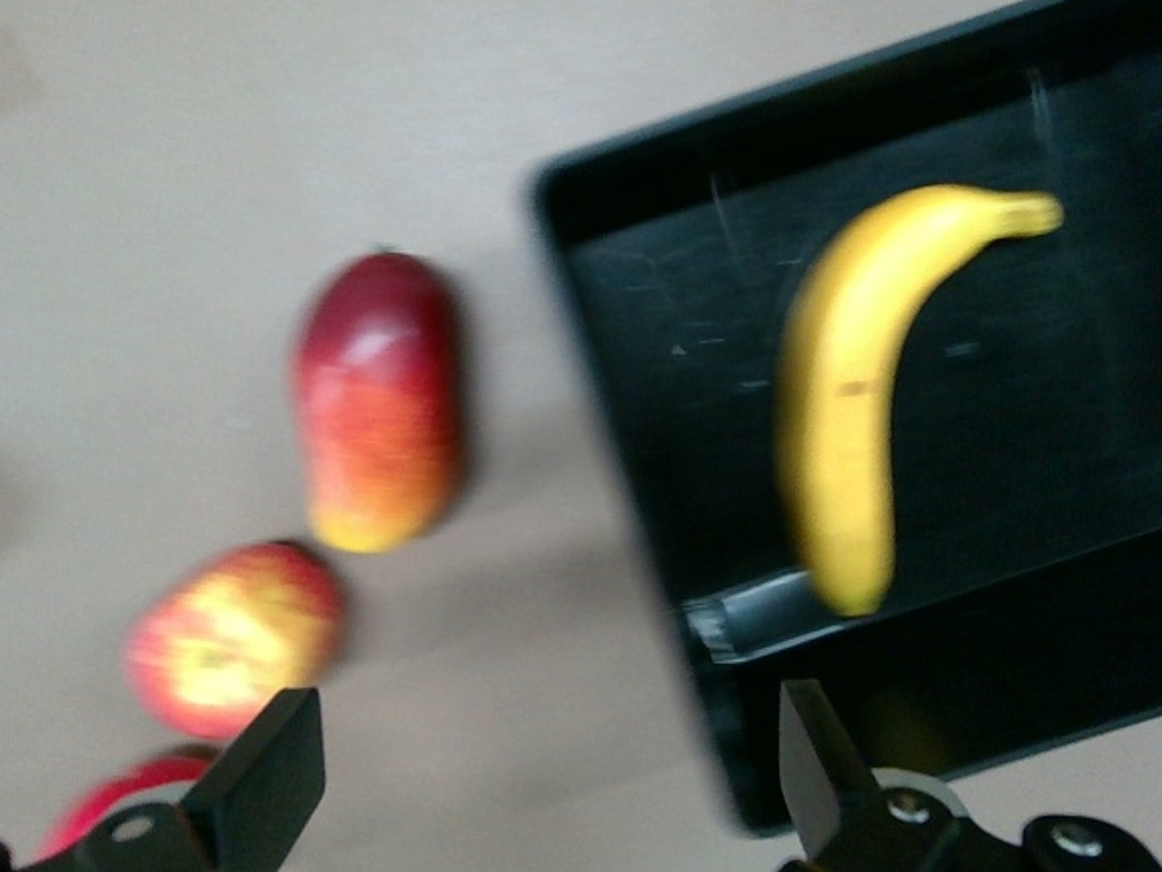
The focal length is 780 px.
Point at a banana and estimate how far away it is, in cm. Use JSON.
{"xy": [860, 299], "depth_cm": 30.0}
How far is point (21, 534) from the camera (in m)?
0.344
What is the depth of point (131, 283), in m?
0.325
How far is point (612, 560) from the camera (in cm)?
35.5
